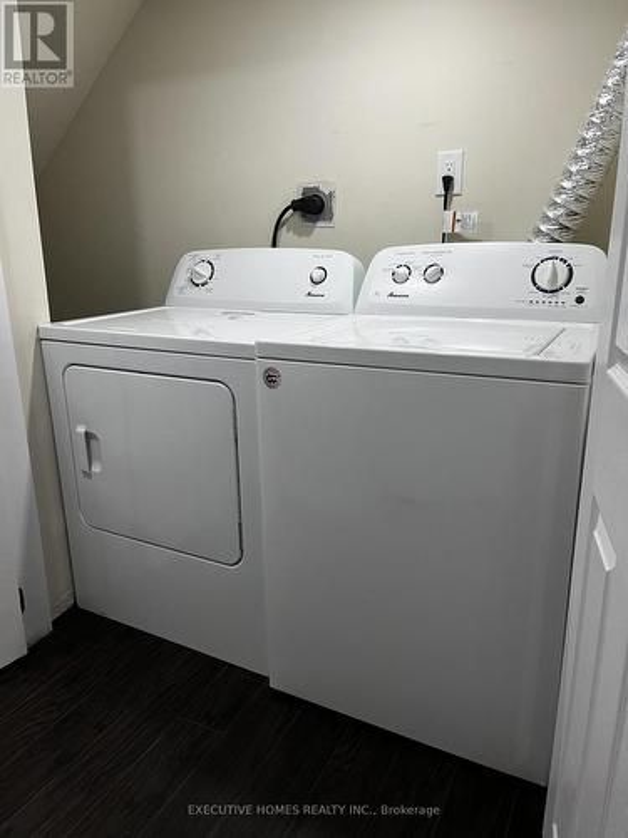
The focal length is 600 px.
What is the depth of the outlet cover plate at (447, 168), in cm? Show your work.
Endpoints: (456, 149), (454, 195)
Real size ~ 14.3 cm
Size in pixels = sqrt((456 - 454)**2 + (195 - 149)**2) = 46 px
Distance = focal length * real size / size in pixels = 600 * 14.3 / 46 = 186.5 cm
